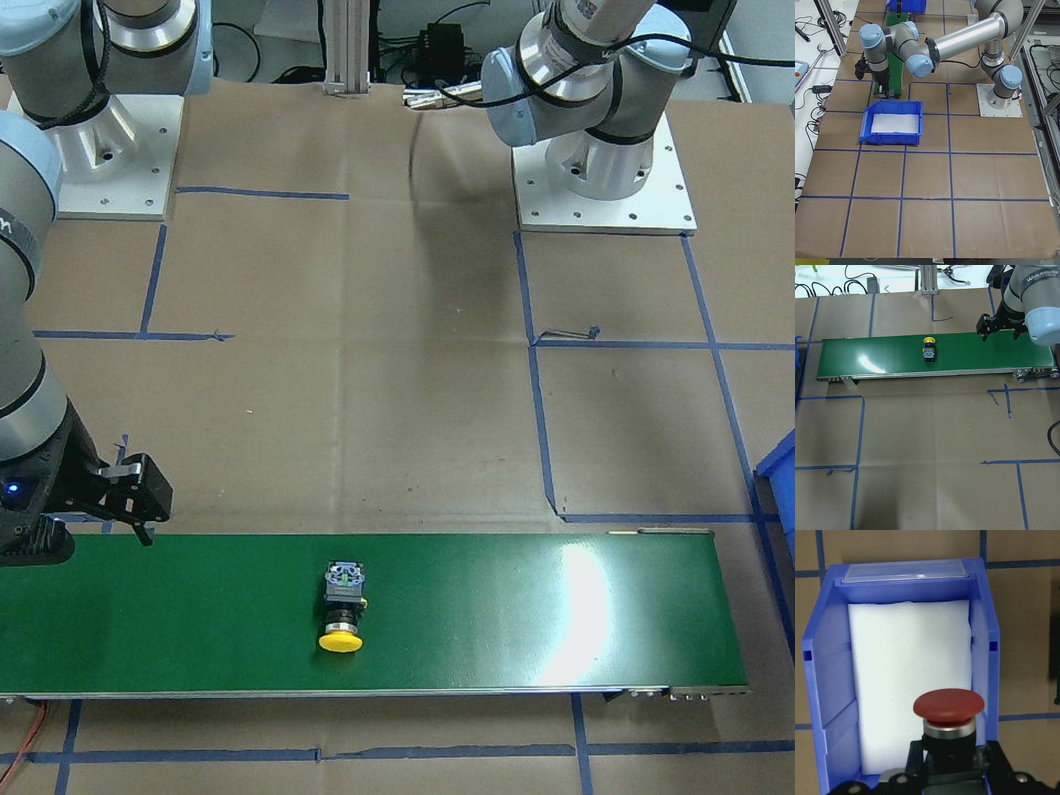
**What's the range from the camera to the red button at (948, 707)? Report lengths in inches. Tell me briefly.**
Approximately 5.4 inches.

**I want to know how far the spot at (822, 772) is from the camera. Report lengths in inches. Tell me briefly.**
Estimated at 11.3 inches.

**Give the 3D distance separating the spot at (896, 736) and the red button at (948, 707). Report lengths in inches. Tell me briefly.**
My estimate is 10.8 inches.

